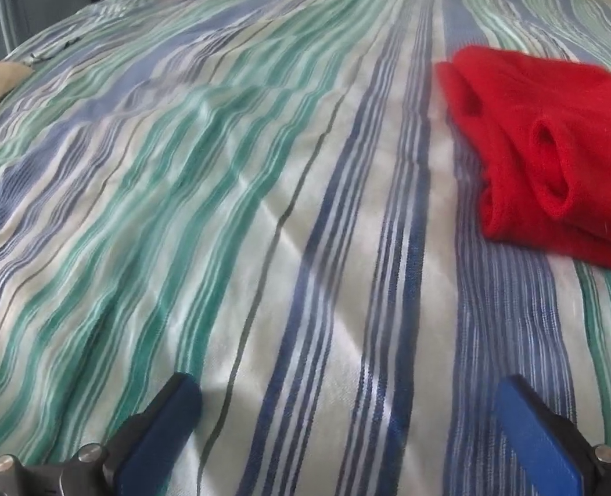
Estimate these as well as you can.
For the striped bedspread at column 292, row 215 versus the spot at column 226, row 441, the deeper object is the striped bedspread at column 292, row 215.
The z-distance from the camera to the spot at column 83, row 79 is 300 millimeters.
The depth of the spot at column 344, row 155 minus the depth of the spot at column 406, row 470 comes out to 93 millimeters.
